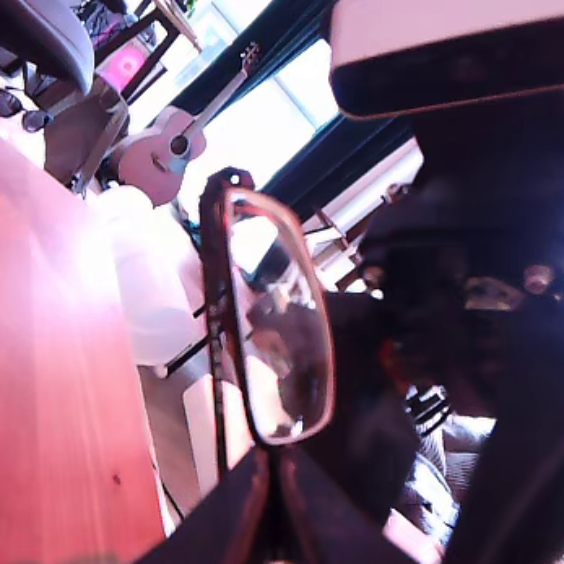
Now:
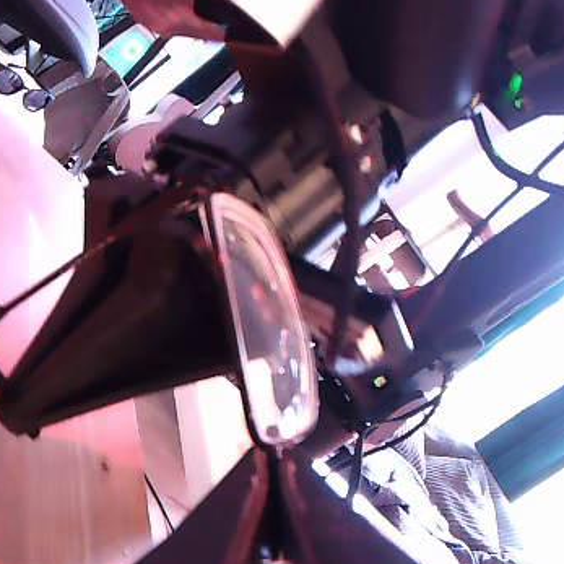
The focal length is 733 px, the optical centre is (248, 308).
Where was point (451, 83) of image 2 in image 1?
moved
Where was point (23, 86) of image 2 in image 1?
[22, 108]
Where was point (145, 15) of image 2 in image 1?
moved
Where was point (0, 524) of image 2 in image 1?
[14, 541]
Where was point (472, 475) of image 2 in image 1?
hidden
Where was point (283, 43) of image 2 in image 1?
moved
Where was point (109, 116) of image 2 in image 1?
[109, 132]
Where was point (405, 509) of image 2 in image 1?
[427, 507]
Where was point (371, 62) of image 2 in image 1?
moved
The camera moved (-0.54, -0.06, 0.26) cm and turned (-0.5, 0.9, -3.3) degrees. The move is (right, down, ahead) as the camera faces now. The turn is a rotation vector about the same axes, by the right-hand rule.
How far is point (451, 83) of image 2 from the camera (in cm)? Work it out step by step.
Same point in image 1: it moved, so can't triangulate
Depth: about 24.0 cm
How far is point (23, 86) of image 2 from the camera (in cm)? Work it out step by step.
Same point in image 1: (22, 108)
Lens distortion: small
With the camera's turn undone = (22, 108) rotated by (0.5, -0.9, 3.3) degrees = (21, 87)
Disparity in x = 21 - 23 = -2 px, too small to triangulate
Depth: about 137.5 cm
